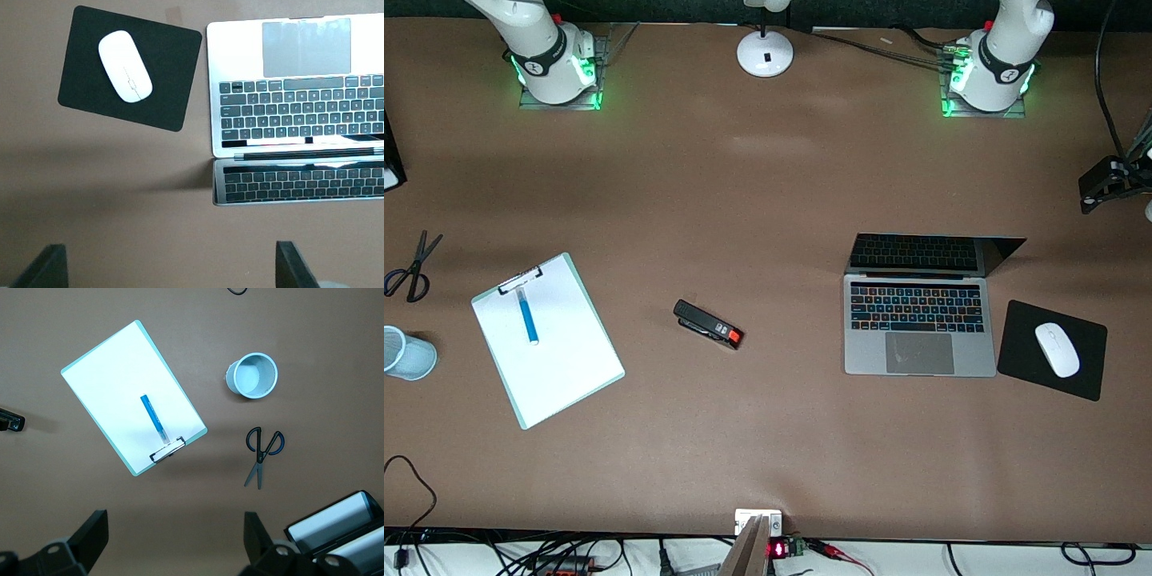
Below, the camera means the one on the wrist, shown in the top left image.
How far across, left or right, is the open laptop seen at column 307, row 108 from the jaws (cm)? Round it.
right by 18
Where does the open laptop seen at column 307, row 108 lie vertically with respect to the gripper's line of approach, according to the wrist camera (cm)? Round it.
up by 4
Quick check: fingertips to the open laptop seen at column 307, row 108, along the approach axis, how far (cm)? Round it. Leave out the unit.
39
